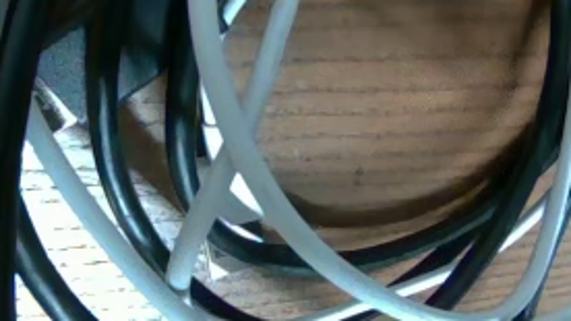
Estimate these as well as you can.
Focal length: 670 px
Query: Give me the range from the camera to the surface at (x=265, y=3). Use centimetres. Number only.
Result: 11.6
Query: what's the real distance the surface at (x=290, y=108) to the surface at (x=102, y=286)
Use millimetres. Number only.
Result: 50
